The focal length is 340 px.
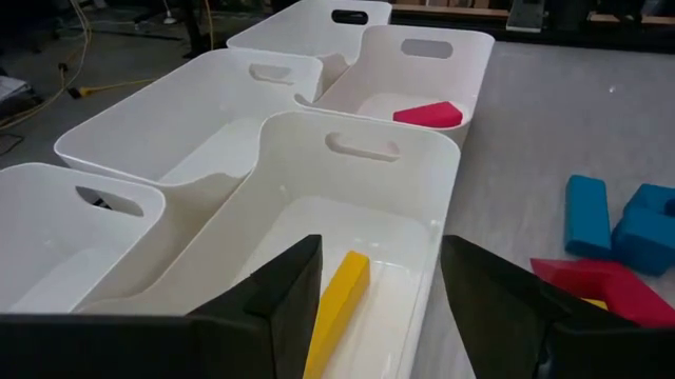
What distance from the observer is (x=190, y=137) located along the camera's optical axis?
0.355 m

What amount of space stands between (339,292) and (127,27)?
456.2 cm

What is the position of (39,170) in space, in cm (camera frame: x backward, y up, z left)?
(-22.1, 1.5, 19.6)

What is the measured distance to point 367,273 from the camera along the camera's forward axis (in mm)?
220

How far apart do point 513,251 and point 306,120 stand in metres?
0.180

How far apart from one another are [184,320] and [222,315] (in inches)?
0.91

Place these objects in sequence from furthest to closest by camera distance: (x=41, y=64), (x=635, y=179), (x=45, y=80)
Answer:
(x=41, y=64), (x=45, y=80), (x=635, y=179)

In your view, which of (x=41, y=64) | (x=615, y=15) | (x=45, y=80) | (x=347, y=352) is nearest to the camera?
(x=347, y=352)

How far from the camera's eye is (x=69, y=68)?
2.966 meters

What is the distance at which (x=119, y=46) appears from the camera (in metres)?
3.315

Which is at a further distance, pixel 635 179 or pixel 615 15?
pixel 615 15

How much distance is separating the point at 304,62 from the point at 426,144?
0.169 m

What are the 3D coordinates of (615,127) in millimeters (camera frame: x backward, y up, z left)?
(-352, 68, -286)

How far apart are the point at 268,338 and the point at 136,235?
21.7 centimetres

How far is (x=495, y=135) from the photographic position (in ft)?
1.167

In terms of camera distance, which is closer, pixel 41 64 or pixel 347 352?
pixel 347 352

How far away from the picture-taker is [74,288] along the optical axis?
244mm

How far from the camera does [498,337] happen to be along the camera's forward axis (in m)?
0.071

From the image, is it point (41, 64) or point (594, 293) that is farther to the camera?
point (41, 64)

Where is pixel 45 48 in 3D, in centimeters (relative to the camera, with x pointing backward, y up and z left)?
(-338.8, 144.8, 295.1)

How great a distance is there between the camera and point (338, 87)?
34.2 centimetres

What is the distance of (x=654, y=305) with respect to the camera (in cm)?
19.2

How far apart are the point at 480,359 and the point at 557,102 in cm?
41.0
